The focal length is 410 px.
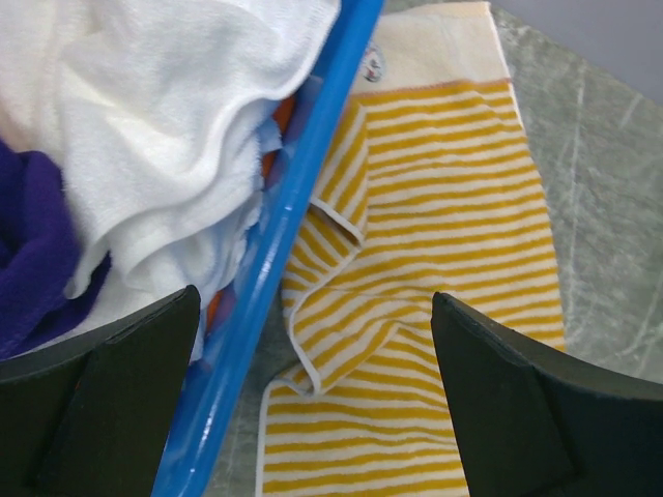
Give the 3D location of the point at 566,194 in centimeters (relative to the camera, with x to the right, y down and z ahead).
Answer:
(26.8, -6.5, 45.6)

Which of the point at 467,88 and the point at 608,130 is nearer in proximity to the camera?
the point at 467,88

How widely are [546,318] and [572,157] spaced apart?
0.189m

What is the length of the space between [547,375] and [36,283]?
17.3 cm

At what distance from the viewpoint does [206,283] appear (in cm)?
25.3

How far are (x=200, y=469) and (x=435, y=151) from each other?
13.41 inches

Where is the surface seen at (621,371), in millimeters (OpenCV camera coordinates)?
(334, 138, 459)

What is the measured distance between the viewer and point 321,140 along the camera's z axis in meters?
0.249

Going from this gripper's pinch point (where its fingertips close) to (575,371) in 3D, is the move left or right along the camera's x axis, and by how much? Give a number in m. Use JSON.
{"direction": "right", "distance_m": 0.054}

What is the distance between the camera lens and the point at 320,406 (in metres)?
0.361

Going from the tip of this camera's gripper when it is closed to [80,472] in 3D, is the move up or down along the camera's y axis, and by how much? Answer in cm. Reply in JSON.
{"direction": "down", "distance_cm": 2.7}

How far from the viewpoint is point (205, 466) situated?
217 mm

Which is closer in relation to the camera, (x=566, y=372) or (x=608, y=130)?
(x=566, y=372)

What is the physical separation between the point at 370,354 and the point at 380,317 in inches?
1.41

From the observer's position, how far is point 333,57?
0.260 metres

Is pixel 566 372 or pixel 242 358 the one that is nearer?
pixel 566 372

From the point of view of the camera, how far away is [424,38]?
41.8 cm

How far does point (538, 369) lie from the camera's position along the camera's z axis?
77 millimetres

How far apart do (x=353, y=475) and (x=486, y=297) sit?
215 mm

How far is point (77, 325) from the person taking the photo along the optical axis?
226 mm

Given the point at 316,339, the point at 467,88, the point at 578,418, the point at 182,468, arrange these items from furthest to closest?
1. the point at 467,88
2. the point at 316,339
3. the point at 182,468
4. the point at 578,418

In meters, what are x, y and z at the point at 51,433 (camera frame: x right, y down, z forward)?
(-0.050, 0.033, 0.072)

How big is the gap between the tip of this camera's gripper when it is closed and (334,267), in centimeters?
22.4

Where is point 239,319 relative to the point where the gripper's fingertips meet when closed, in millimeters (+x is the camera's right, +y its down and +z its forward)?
(-45, 21, 80)

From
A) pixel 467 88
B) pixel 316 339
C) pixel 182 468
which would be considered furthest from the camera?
pixel 467 88

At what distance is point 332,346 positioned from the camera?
36.7 cm

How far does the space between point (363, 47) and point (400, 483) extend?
369 mm
